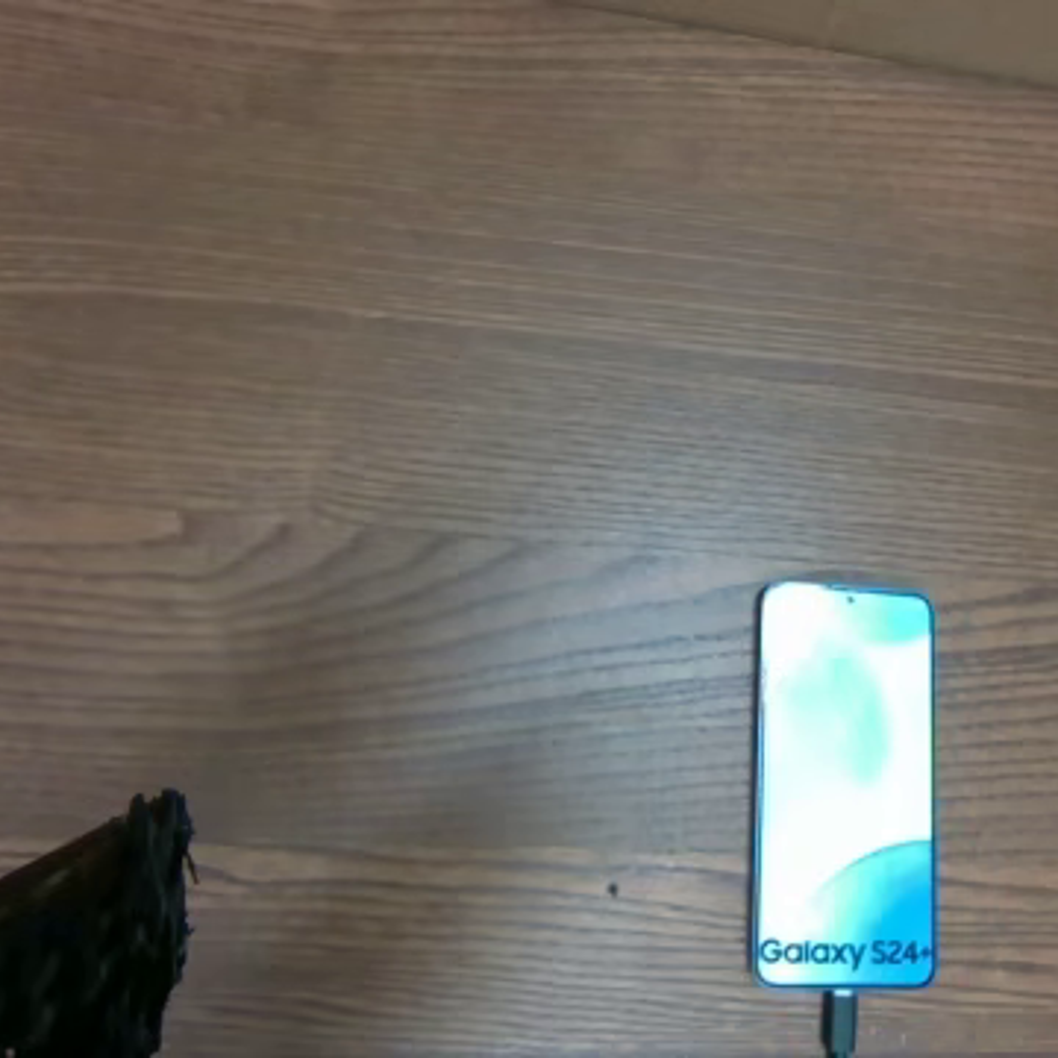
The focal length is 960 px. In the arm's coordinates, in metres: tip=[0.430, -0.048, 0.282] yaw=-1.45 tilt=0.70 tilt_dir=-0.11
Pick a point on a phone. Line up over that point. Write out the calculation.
Phone: at (844, 636)
Where the gripper would land: (503, 773)
Error right in the picture ≈ 0.137 m
Error up in the picture ≈ 0.056 m
Picture right, in the arm's axes = (cos(yaw), sin(yaw)) = (cos(-1.45), sin(-1.45)) = (0.121, -0.993)
Picture up, in the arm's axes = (-sin(yaw), cos(yaw)) = (0.993, 0.121)
Move = error right * picture right + error up * picture up = 0.137 * (0.121, -0.993) + 0.056 * (0.993, 0.121) = (0.072, -0.129) m
Target = tip + move = (0.430, -0.048) + (0.072, -0.129) = (0.502, -0.177) m
Length of the move = sqrt(0.072^2 + (-0.129)^2) = 0.148 m
Lined up to begin with (within 0.02 m)? 0.148 >= 0.02, so no
